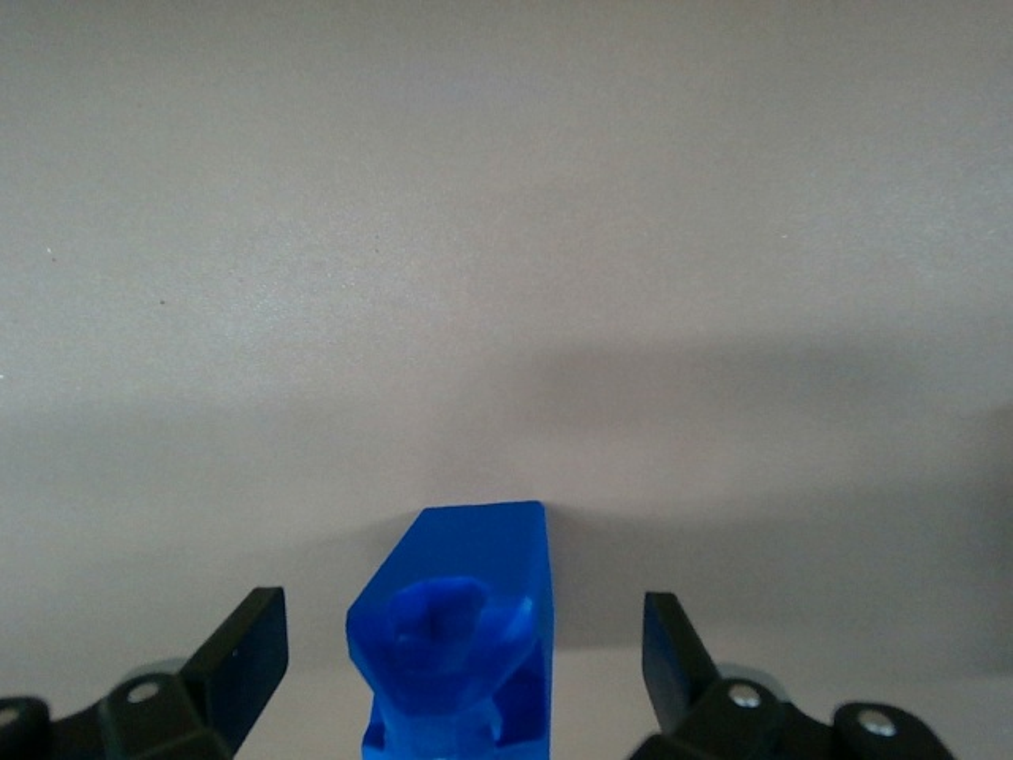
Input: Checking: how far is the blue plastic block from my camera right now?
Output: I'd estimate 148 millimetres.
